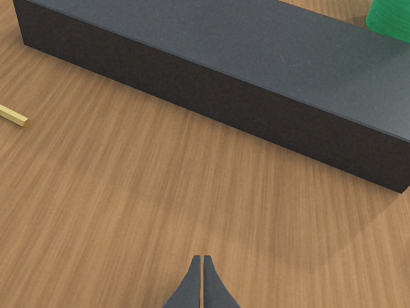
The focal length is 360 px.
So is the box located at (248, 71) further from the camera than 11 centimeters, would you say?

yes

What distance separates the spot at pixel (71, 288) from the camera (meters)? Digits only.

0.128

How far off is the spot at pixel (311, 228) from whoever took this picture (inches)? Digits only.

6.3

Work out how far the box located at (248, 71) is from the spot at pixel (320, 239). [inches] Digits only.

3.3

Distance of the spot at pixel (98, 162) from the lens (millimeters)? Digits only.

166

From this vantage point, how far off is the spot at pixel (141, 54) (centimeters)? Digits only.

18.6

